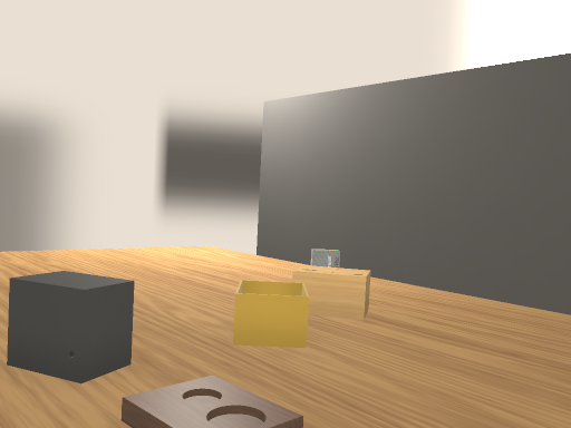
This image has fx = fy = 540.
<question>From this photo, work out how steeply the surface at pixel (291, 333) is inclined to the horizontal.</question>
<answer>Around 90°.</answer>
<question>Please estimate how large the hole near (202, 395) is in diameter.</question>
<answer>Around 2.8 centimeters.</answer>
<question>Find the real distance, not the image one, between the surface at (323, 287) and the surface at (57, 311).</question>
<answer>Around 37.1 centimeters.</answer>
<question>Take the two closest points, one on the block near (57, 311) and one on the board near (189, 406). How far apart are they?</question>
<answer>Around 8.3 centimeters.</answer>
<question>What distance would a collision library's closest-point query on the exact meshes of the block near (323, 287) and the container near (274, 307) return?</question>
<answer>Around 7.2 centimeters.</answer>
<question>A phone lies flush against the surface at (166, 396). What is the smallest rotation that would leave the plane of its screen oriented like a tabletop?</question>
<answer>Around 0°.</answer>
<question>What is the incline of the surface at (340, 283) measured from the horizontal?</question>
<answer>Around 90°.</answer>
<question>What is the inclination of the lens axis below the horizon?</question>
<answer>Around 2°.</answer>
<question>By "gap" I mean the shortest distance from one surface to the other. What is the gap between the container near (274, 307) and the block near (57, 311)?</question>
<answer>Around 11.6 centimeters.</answer>
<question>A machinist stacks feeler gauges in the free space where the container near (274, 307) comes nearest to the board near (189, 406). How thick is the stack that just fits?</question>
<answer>Around 14.5 centimeters.</answer>
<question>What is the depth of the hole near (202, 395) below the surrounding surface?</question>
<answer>Around 0.5 centimeters.</answer>
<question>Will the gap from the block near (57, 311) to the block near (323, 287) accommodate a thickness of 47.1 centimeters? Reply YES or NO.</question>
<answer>NO.</answer>
